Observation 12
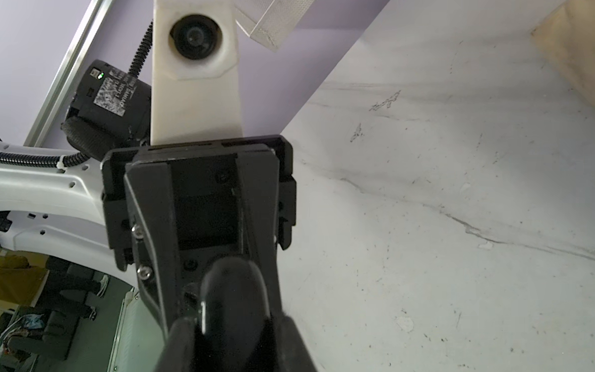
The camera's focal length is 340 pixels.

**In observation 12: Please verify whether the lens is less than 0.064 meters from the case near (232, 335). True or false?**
false

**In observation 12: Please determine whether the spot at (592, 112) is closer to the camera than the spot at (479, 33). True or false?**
true

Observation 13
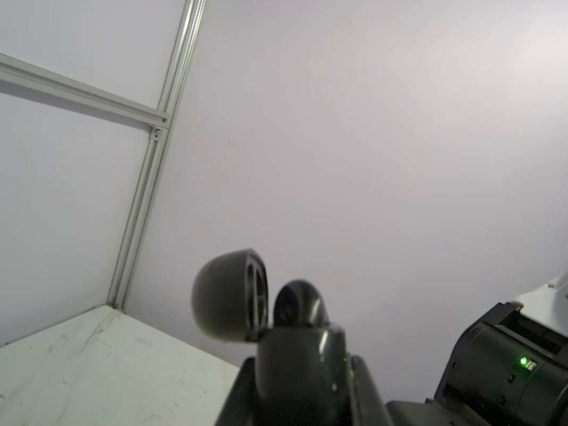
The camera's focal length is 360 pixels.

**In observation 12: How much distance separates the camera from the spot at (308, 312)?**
0.435 meters

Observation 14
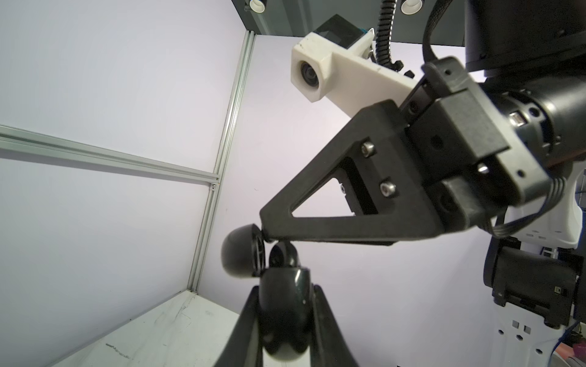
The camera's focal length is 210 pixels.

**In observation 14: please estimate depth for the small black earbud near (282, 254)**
0.083 meters

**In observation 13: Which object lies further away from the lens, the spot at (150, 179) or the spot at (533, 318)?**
the spot at (150, 179)

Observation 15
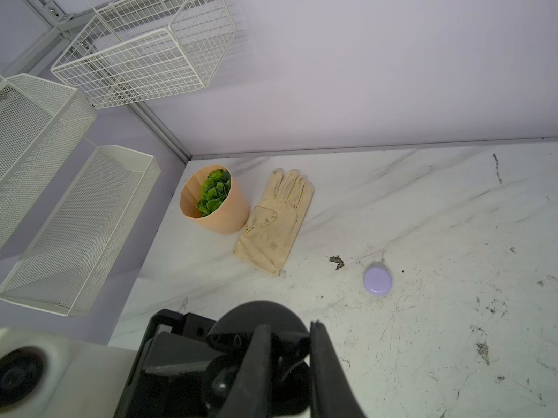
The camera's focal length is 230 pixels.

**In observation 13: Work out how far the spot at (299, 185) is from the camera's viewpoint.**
0.738 meters

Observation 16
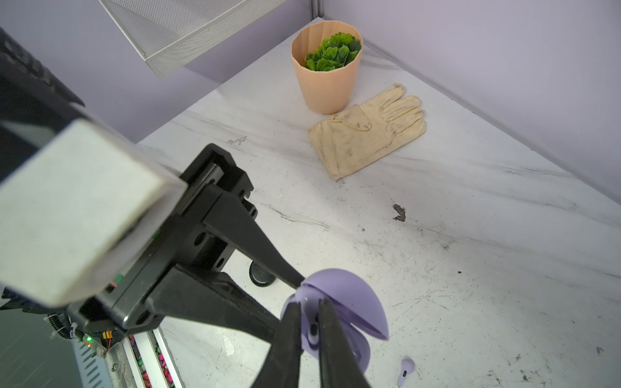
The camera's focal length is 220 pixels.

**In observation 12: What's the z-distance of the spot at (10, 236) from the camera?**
0.338 meters

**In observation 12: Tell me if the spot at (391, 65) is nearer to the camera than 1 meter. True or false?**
true

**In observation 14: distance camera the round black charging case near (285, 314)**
0.070 meters

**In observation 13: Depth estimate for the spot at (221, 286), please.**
0.094 meters

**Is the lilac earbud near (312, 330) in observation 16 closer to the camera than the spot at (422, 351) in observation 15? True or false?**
true

